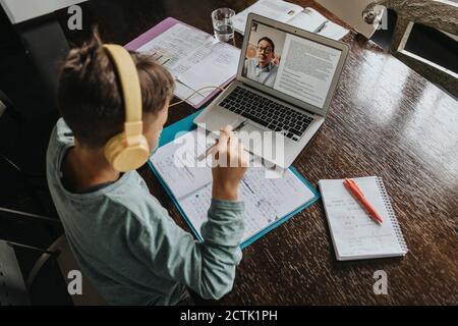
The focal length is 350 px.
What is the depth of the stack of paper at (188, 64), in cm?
126.4
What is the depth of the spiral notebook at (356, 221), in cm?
80.7
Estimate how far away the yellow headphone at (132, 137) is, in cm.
56.1
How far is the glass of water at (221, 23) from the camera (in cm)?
134.3
